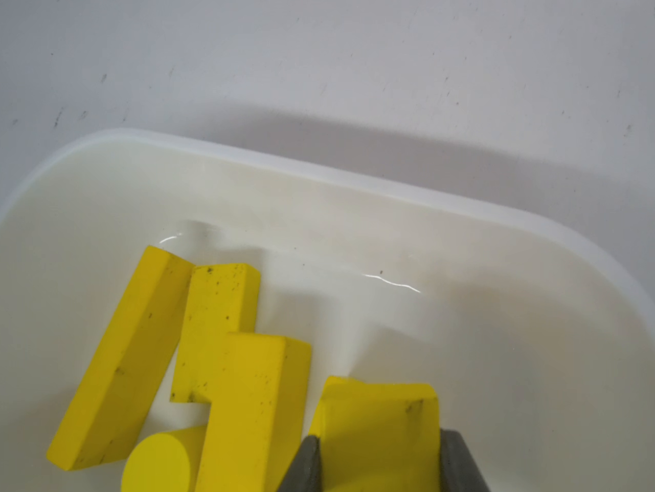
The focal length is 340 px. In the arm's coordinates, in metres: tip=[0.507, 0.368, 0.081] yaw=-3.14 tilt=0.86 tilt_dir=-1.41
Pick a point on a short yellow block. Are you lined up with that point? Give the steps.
Short yellow block: pixel (382, 407)
Where the gripper would land if lowered vertically: (373, 451)
Gap right in the picture: about 0.004 m
Gap up in the picture: about 0.011 m
Picture right, in the arm's axes = (cos(yaw), sin(yaw)) = (cos(-3.14), sin(-3.14)) = (-1.000, -0.002)
Picture up, in the arm's axes = (-sin(yaw), cos(yaw)) = (0.002, -1.000)
Move = gap right * picture right + gap up * picture up = 0.004 * (-1.000, -0.002) + 0.011 * (0.002, -1.000) = (-0.004, -0.011) m
Target = tip + move = (0.507, 0.368) + (-0.004, -0.011) = (0.503, 0.357) m
Length of the move = sqrt((-0.004)^2 + (-0.011)^2) = 0.012 m
Lined up (within 0.02 m)? 0.012 < 0.02, so yes
